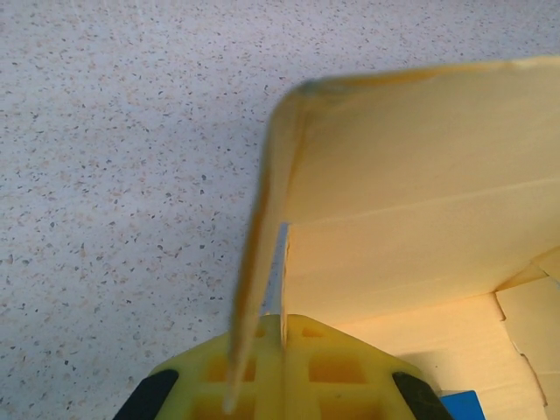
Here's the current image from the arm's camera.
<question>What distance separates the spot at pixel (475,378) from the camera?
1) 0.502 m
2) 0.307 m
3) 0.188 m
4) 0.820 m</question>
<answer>3</answer>
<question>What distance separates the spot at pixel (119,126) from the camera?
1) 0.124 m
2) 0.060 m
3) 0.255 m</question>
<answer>3</answer>
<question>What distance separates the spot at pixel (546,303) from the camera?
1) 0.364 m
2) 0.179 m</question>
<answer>2</answer>
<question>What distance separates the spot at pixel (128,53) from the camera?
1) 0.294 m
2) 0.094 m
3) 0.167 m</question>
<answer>1</answer>
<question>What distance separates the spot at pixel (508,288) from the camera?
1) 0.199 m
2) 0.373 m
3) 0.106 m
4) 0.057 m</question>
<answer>1</answer>
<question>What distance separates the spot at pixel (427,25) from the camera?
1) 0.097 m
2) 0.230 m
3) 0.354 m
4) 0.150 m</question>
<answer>3</answer>
